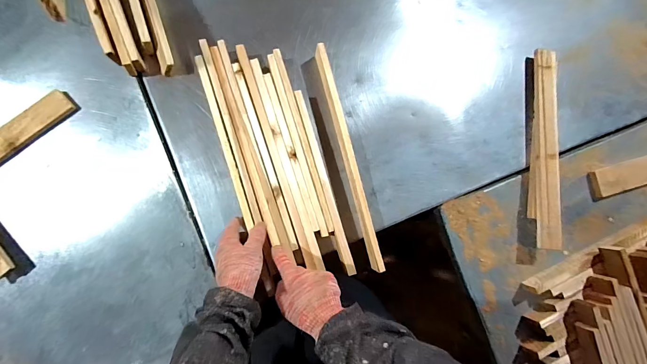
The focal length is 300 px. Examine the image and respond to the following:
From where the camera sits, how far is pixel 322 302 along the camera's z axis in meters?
0.487

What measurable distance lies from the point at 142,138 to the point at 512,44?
896 millimetres

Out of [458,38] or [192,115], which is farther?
[458,38]

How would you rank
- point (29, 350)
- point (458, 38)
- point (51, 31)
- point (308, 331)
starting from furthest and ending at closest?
point (458, 38), point (51, 31), point (29, 350), point (308, 331)

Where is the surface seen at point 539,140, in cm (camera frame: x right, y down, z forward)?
(51.0, -9.7, 71.7)

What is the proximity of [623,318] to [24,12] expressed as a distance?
139.9cm

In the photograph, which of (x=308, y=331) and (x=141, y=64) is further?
(x=141, y=64)

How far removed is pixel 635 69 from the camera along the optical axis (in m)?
0.800

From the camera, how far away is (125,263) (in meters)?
0.594

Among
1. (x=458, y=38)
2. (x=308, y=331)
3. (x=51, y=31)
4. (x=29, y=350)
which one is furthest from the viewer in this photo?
(x=458, y=38)

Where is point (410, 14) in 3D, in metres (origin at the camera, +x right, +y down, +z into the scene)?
(0.216, -0.416, 0.754)

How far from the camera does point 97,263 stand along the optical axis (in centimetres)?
58.8

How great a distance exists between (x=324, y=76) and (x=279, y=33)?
0.518 ft

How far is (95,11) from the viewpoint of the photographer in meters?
0.591

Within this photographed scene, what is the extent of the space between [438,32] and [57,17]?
0.748m

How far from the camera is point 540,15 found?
2.579 ft

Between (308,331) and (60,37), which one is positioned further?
(60,37)

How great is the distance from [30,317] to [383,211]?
70.7cm

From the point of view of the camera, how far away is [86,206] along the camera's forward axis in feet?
2.113

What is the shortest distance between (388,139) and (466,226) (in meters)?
0.273

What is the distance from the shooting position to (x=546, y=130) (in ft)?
2.342

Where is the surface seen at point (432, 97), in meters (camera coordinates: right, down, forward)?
(0.264, -0.205, 0.735)

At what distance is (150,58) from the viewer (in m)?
0.661
